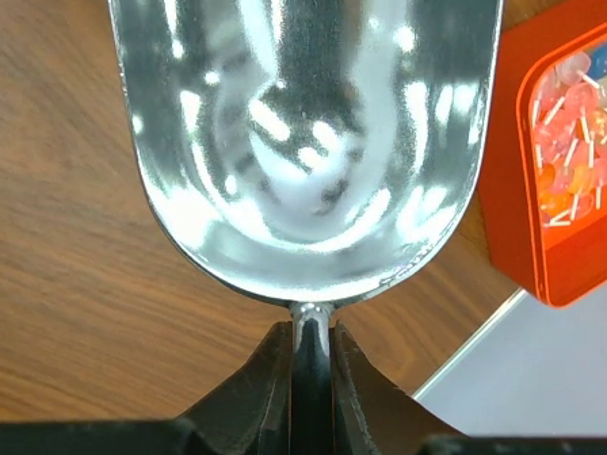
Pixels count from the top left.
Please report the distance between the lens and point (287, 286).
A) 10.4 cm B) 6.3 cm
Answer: A
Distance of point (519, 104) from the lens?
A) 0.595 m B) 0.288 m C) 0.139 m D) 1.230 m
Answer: B
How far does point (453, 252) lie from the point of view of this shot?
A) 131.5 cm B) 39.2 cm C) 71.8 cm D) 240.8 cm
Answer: B
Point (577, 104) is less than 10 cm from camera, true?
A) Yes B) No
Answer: B
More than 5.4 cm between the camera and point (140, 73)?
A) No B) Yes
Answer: B
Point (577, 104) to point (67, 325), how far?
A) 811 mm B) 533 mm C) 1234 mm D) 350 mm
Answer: D
